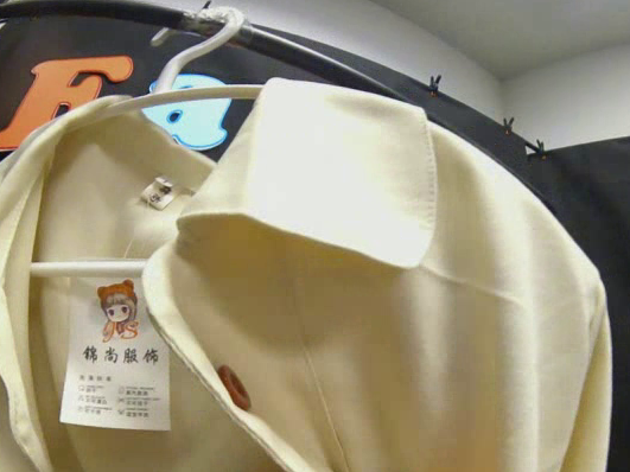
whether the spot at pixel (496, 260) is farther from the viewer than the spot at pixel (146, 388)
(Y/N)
N
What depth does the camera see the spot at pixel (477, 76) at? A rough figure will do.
257 centimetres
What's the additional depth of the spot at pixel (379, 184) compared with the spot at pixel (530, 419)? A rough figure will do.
5 centimetres
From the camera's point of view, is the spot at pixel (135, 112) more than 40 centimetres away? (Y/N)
N
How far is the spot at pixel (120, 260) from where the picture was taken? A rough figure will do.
18 centimetres
